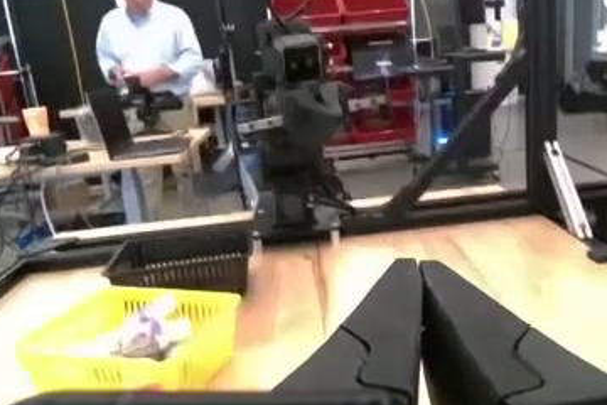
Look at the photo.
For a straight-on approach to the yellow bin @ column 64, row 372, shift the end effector 0.244 m to the left and 0.212 m down.
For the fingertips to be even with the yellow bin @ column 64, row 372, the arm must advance 0.244 m.
